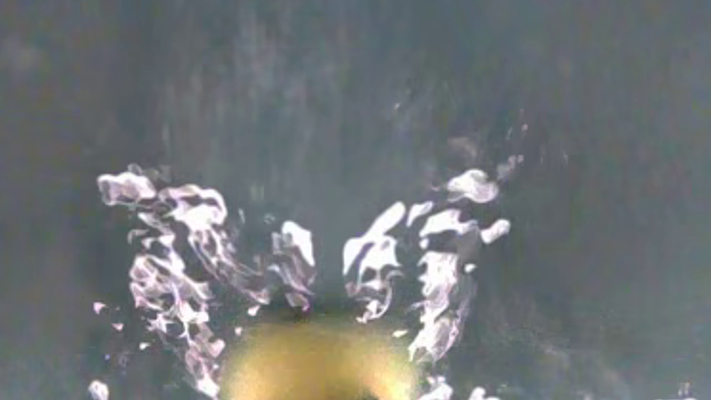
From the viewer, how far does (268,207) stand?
0.267 feet

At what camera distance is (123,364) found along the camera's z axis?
8.6 centimetres

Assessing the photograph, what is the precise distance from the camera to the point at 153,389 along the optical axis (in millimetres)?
87

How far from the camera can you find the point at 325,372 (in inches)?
3.41

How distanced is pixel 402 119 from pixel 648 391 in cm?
5.5

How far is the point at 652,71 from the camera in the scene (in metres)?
0.079

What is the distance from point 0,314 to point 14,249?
10mm

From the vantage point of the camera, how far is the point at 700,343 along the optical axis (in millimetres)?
91

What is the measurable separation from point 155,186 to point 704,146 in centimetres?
7.1

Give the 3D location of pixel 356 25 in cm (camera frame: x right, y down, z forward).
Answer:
(0.0, -2.1, 7.6)

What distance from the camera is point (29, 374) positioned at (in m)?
0.086

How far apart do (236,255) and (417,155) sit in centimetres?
2.7

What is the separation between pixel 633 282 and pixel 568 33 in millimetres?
36

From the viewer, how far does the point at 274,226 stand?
8.2 centimetres

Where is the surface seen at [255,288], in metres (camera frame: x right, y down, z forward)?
(-0.014, 0.012, 0.084)

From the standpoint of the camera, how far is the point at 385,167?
0.081m

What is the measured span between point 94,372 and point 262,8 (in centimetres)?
5.5

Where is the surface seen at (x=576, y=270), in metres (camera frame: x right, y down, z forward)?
(0.030, 0.010, 0.086)
